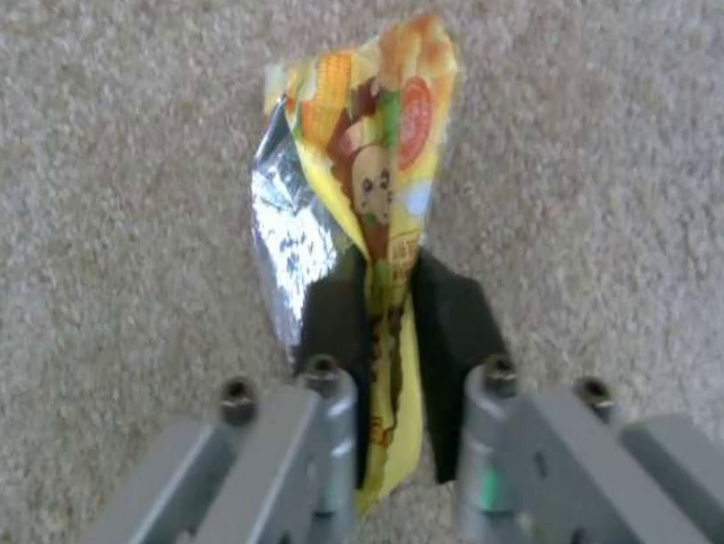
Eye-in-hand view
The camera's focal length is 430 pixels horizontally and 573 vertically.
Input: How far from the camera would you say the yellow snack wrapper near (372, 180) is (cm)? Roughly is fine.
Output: 12 cm
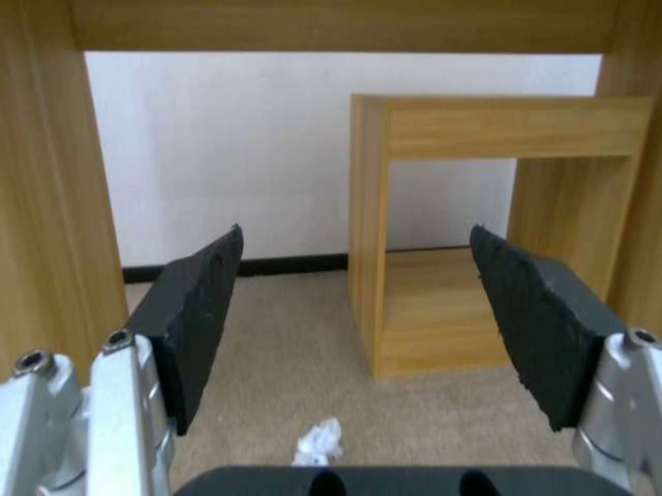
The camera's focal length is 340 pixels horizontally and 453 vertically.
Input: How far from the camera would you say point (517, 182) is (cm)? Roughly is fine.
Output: 105 cm
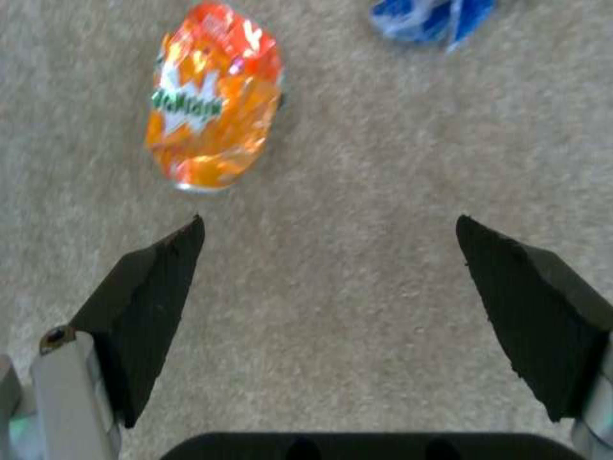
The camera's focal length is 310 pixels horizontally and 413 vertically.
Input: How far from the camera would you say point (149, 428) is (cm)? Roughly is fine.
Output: 31 cm
